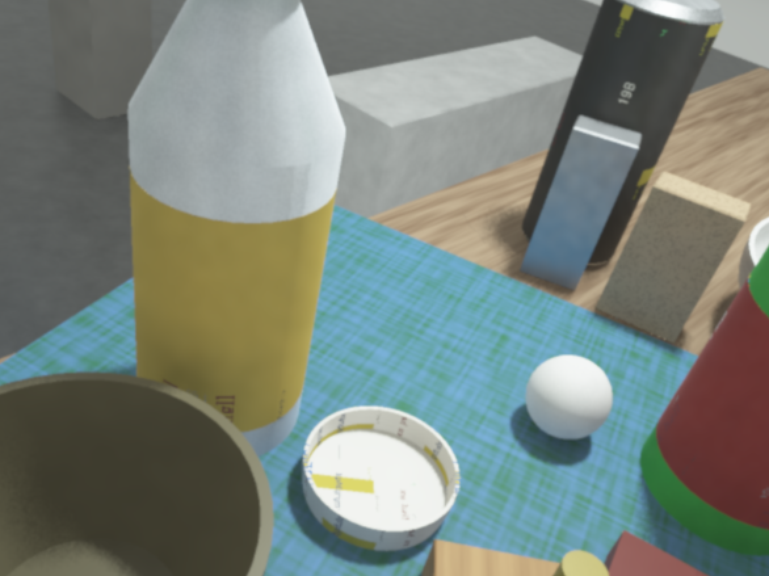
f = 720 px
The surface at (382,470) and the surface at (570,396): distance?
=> ~0.074 m.
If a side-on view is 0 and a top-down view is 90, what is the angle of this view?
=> ~35 deg.
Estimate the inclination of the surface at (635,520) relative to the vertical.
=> ~90 deg.
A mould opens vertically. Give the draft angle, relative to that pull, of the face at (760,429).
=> ~0 deg.
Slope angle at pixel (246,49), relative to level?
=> ~63 deg.
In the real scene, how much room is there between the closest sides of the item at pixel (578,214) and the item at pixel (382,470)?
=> ~0.145 m.
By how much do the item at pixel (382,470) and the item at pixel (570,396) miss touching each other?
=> ~0.042 m.
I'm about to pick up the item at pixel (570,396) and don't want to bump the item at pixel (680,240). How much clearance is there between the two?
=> ~0.079 m.
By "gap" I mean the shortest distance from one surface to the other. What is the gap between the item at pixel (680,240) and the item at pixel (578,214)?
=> ~0.013 m.
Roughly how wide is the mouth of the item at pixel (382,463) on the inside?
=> ~0.051 m.
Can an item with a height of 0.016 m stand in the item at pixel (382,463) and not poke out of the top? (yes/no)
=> No.
